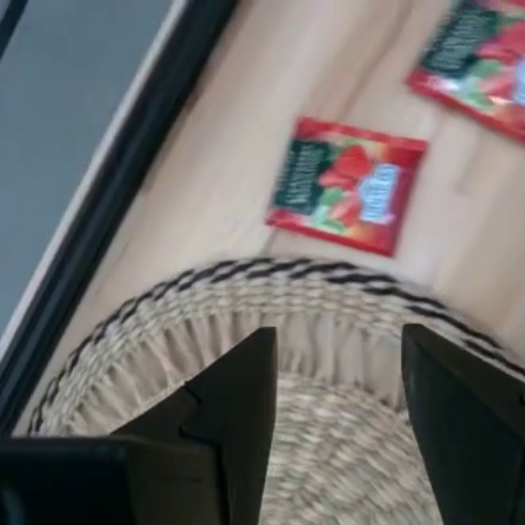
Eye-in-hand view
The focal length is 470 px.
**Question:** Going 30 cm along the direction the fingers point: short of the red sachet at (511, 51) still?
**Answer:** No.

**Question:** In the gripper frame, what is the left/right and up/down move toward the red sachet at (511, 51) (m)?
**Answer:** Right: 0.095 m, up: 0.076 m.

